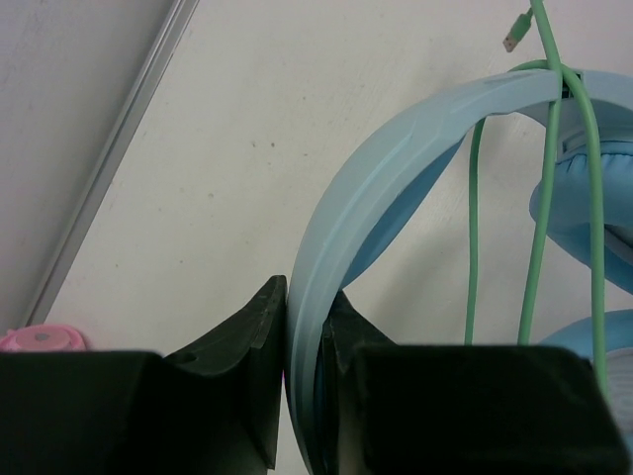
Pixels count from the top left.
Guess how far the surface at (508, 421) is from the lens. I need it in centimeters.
Maybe 2.9 centimeters.
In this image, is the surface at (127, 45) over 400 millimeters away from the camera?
yes
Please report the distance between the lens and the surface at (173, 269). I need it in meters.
It's 0.529 meters away.
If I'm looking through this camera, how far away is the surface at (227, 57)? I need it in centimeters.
Looks like 52.6 centimeters.
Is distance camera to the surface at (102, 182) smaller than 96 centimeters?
yes
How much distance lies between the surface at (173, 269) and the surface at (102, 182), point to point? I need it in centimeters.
About 18.9 centimeters.
